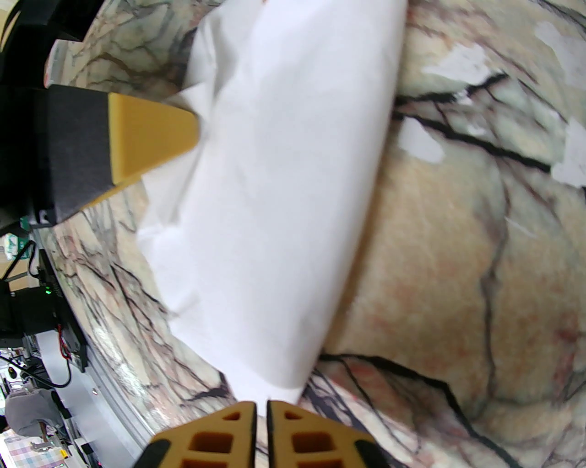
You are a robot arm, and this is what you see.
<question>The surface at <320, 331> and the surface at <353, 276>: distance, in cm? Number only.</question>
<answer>2.2</answer>
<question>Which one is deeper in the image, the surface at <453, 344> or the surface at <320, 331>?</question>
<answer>surface at <320, 331></answer>
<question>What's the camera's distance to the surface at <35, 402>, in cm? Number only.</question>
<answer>169.0</answer>
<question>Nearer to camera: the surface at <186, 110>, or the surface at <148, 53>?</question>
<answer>surface at <186, 110></answer>
